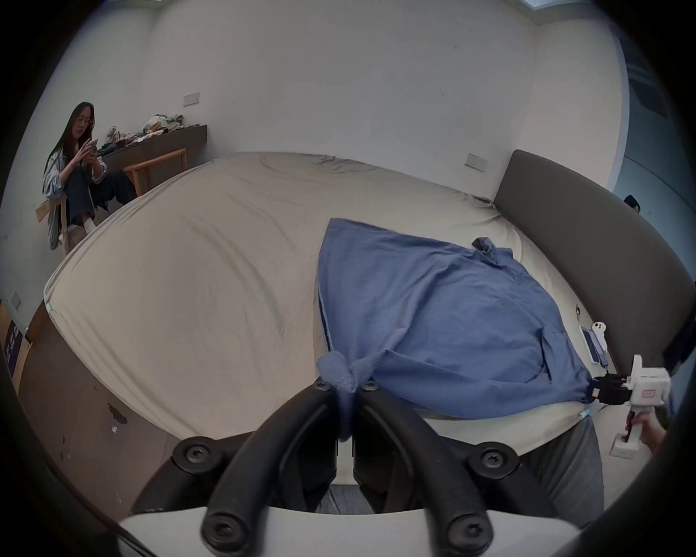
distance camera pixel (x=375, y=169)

116.7 cm

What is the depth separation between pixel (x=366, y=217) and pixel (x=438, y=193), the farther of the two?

45.7 cm

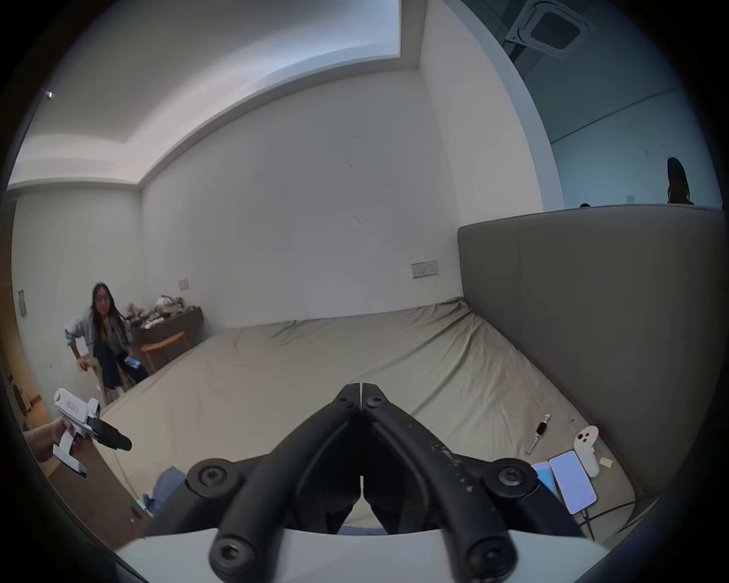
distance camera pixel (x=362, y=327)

125.8 cm

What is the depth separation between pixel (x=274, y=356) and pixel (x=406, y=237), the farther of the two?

32.5 cm

